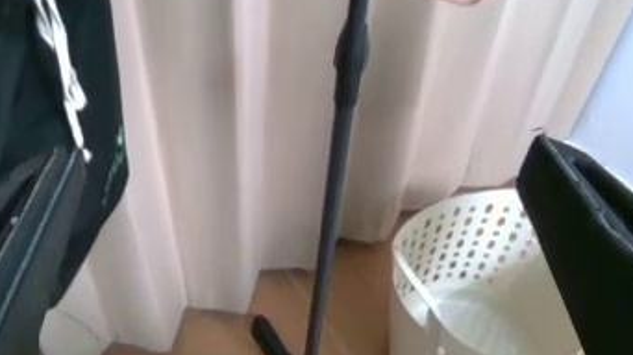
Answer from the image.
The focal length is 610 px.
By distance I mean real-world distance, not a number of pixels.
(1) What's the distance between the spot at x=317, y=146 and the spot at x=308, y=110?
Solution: 0.100 meters
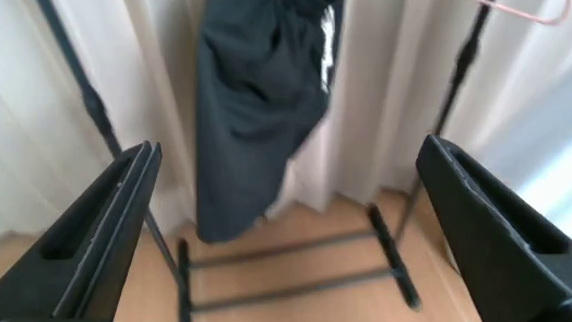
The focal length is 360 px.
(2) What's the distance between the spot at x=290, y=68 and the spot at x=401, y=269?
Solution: 0.983 meters
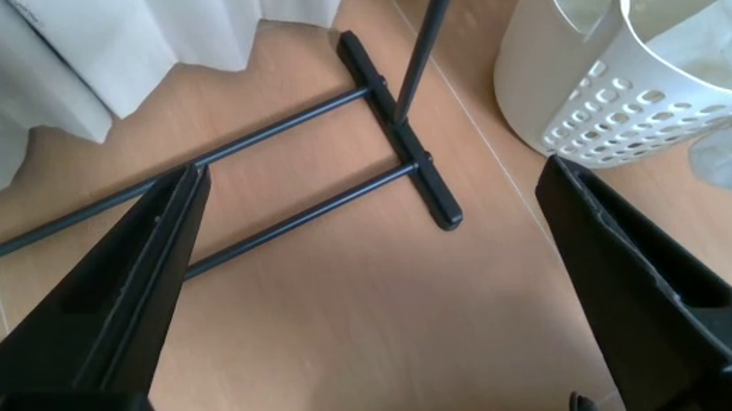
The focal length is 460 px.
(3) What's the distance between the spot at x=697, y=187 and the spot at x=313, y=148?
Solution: 0.697 meters
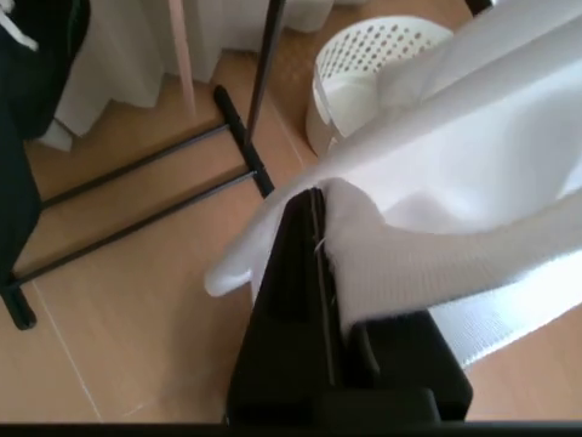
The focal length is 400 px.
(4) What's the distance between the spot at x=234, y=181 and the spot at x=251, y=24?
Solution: 0.447 meters
